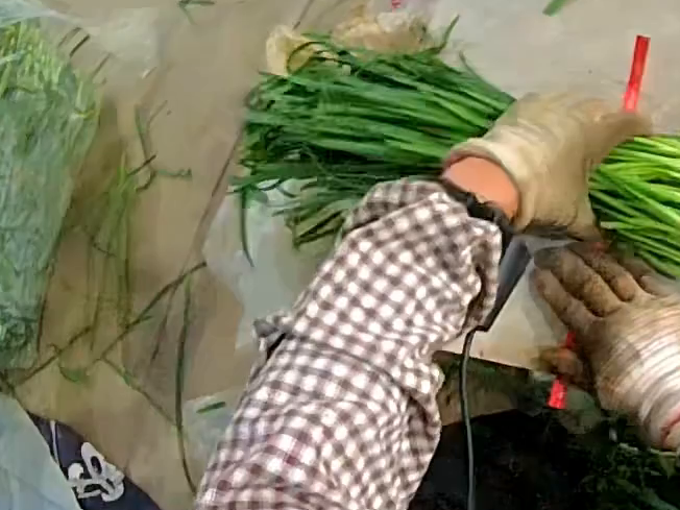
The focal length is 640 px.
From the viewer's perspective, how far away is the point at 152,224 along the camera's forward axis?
42.91 inches

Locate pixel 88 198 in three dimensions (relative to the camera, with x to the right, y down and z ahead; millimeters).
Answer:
(-494, -104, 1163)

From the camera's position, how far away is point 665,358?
15.22 inches

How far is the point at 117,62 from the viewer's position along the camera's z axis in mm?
1261

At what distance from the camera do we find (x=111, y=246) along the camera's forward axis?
111.6cm

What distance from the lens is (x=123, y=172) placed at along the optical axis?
3.772 ft

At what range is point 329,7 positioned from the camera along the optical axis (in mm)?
1094

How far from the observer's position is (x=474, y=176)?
1.330 ft

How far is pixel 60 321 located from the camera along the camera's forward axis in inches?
45.70

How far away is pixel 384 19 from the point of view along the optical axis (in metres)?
0.722
